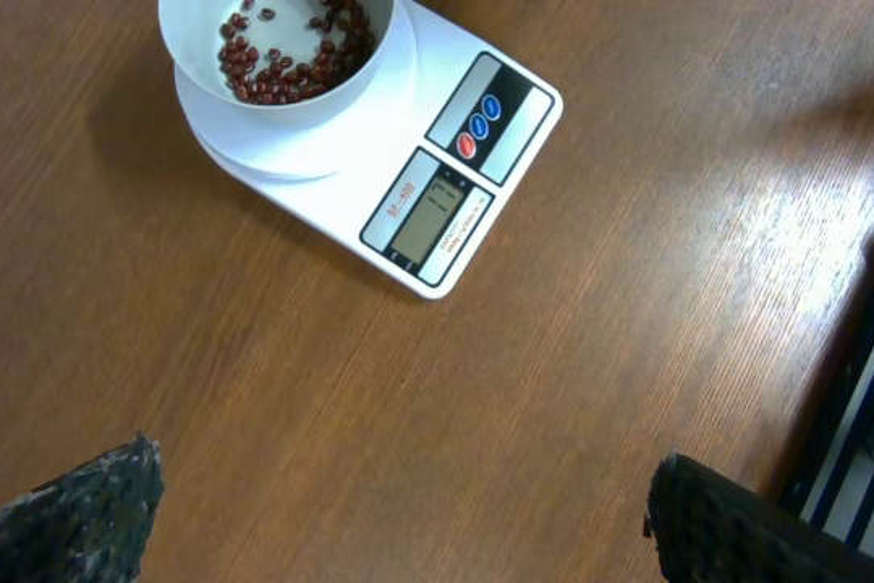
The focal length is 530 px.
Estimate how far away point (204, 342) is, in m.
0.324
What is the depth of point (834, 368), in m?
0.315
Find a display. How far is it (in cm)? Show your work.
Pixel: (432, 212)
Edge pixels: (405, 256), (451, 184)
Apparent size = sqrt((451 - 405)**2 + (256 - 184)**2) = 85 px
Actual size ~ 5.2 cm
Distance from the camera = focal length * actual size / apparent size = 530 * 5.2 / 85 = 32.4 cm
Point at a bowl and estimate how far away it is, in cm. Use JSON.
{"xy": [321, 107], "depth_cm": 26.7}
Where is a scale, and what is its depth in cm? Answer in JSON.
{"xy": [400, 177], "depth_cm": 31.3}
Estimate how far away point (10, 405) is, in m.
0.322
